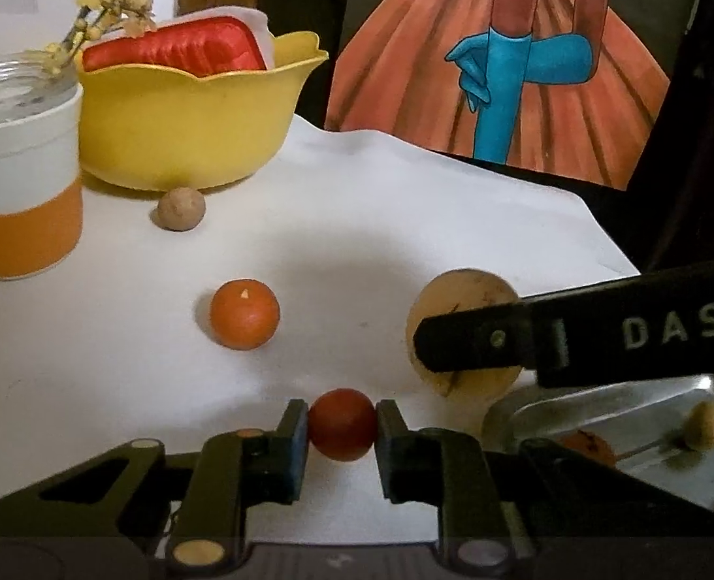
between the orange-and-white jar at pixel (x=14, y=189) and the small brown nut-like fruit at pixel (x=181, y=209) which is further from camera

small brown nut-like fruit

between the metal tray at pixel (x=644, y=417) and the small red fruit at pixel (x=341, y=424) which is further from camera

metal tray

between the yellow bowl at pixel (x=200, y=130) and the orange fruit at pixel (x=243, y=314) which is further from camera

yellow bowl

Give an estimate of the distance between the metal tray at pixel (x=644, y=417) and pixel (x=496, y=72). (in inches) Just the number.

23.7

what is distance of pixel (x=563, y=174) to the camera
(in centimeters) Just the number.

79.5

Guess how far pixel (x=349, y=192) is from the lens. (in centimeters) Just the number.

36.4

